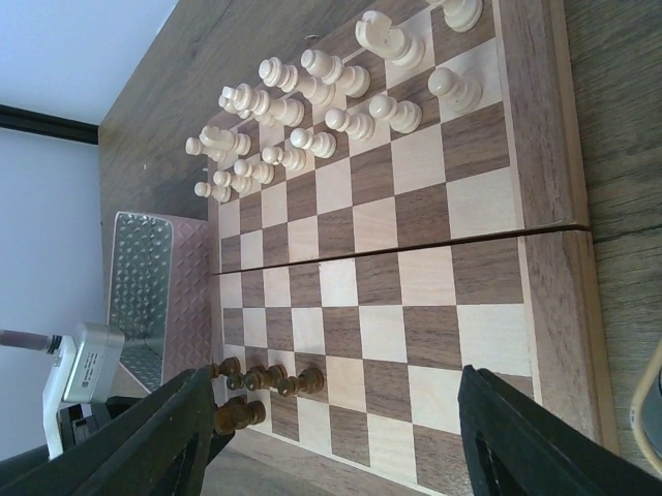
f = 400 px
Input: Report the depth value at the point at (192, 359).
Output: 38.7cm
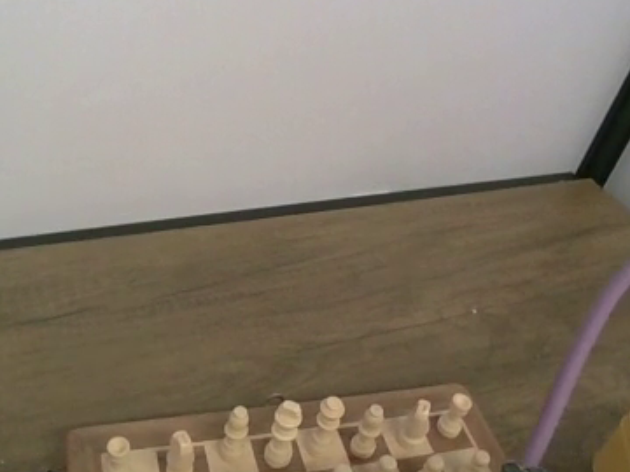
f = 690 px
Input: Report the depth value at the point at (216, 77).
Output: 60.6cm
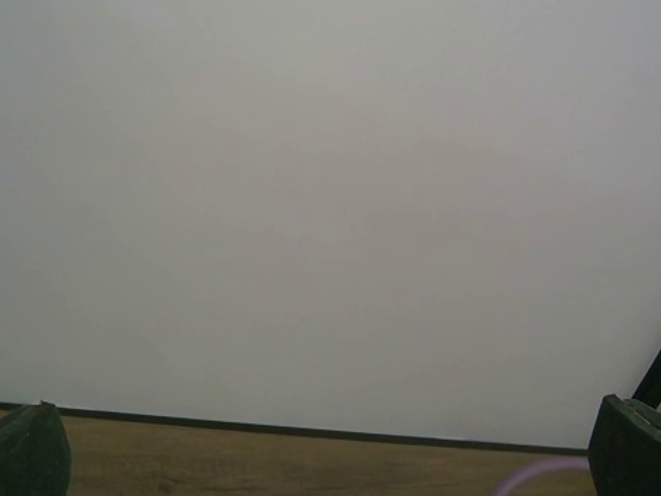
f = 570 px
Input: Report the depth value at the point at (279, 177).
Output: 60.4cm
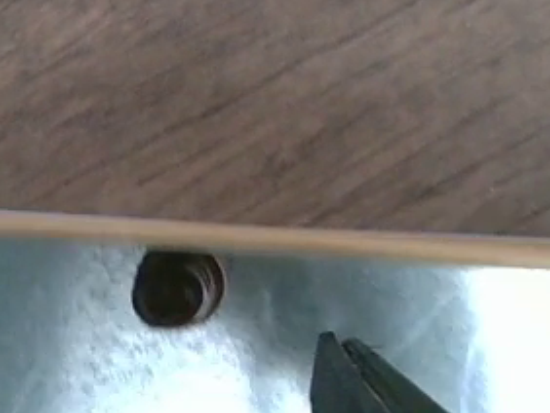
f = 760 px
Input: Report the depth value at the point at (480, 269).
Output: 14.2cm
